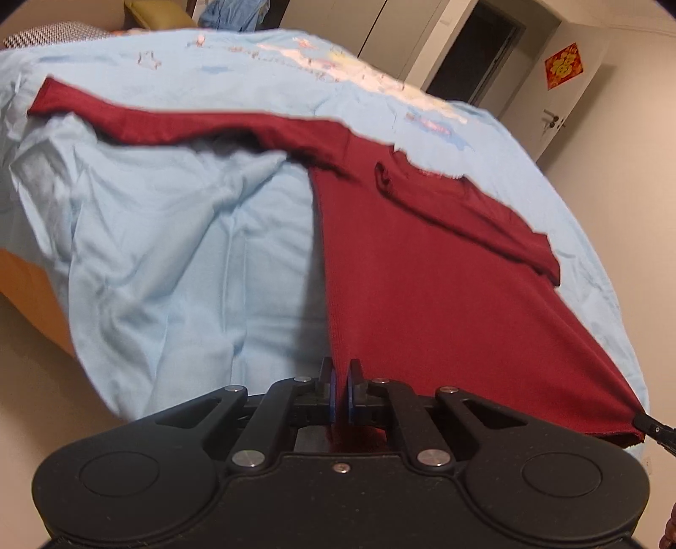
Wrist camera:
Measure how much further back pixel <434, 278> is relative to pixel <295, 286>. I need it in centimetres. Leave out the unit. 6.0
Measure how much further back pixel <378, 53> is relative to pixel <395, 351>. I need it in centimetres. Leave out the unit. 204.1
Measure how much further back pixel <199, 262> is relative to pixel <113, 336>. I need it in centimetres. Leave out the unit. 6.6
